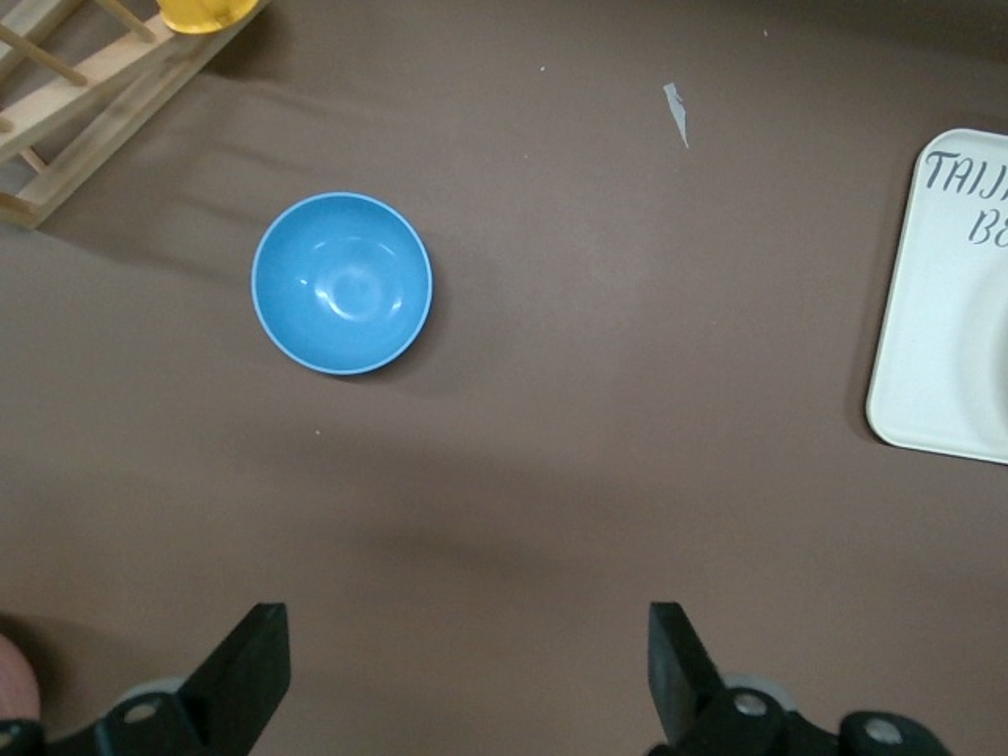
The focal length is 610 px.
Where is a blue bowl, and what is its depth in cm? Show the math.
Pixel: (342, 285)
Edges: (277, 218), (407, 349)
Size in pixels = √((407 - 277)² + (349 - 218)²) = 185 px
Physical size ≈ 13.7 cm
Depth = focal length × physical size / size in pixels = 610 × 13.7 / 185 = 45.2 cm
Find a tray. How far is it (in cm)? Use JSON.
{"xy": [945, 314], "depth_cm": 51.2}
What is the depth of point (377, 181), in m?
0.498
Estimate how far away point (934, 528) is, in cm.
52.5
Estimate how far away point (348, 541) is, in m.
0.519
